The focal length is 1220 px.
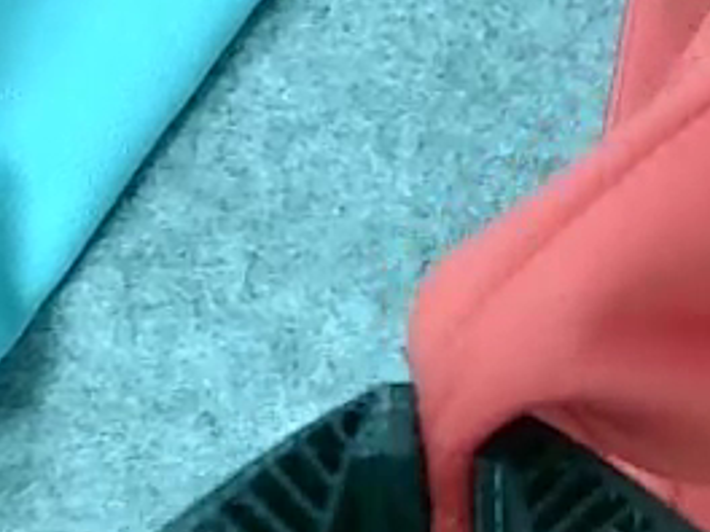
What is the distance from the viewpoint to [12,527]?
22.5cm

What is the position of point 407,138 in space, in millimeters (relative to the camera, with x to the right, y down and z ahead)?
(9, -22, 206)

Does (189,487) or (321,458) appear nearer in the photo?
(321,458)

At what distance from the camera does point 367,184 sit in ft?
0.68

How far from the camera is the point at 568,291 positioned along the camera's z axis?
0.12 metres

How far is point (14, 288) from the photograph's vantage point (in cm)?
21.6

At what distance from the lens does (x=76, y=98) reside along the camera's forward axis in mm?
209

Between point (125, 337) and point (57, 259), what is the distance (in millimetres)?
18

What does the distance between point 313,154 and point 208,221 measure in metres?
0.02

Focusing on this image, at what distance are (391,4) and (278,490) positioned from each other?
11.3 centimetres

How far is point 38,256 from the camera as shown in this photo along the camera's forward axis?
21.6 cm

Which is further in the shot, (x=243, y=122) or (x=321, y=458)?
(x=243, y=122)

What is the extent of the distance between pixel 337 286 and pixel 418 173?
0.02 metres

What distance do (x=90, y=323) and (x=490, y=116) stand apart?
7.9 cm

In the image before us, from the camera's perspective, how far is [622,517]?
0.349 feet

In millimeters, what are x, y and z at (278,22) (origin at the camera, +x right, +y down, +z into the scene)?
(-13, -42, 211)

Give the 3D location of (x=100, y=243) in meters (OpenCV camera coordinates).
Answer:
(-0.044, -0.004, 0.220)

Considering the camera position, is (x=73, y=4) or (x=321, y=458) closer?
(x=321, y=458)

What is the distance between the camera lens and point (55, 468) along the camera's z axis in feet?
0.73

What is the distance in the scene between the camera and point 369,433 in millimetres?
124
